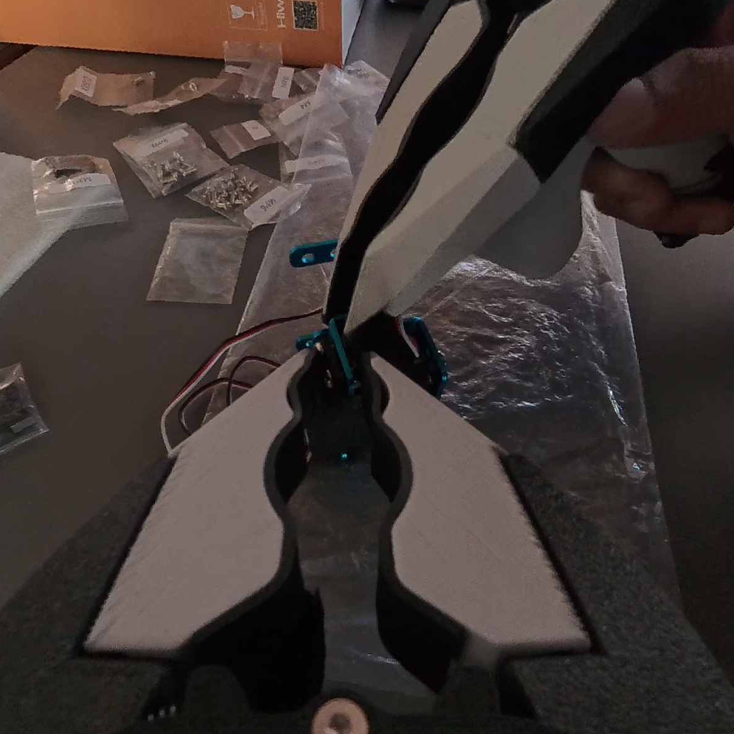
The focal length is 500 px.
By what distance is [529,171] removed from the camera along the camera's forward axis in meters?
0.123

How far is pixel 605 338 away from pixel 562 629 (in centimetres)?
19.1

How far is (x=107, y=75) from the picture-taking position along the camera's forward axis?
0.346 m

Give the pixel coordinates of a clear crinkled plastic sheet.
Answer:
[526,324]

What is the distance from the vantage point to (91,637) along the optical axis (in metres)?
0.060

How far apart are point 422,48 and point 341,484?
0.146m

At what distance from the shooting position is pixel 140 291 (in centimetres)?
23.6

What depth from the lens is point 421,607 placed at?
67 millimetres

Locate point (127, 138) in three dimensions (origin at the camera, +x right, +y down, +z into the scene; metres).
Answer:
(-0.144, -0.134, 0.305)

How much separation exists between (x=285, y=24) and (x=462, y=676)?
38.7cm

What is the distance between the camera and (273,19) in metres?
0.338

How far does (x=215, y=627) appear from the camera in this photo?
62 mm

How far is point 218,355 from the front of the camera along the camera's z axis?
21.2 cm

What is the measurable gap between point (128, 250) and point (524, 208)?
0.644 feet

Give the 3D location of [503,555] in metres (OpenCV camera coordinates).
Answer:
(0.020, 0.029, 0.074)
